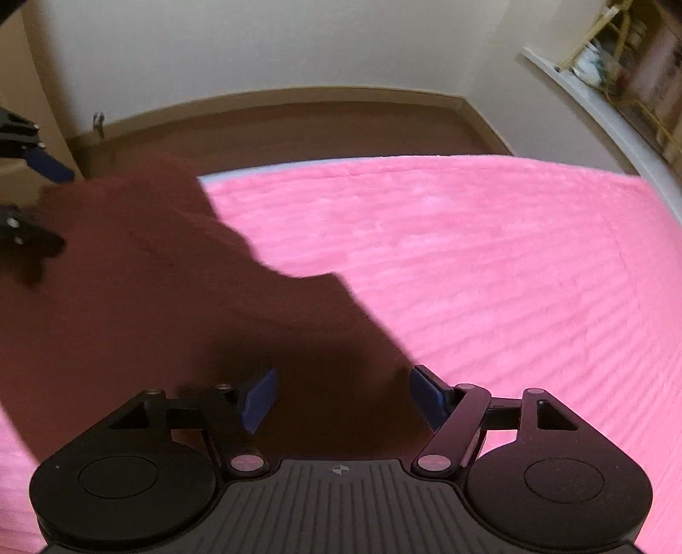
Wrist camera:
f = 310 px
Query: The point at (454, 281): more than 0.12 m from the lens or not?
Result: yes
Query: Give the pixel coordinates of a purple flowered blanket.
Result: I don't see any purple flowered blanket in this image.
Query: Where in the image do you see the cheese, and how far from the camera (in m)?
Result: No cheese in view, so I can't say.
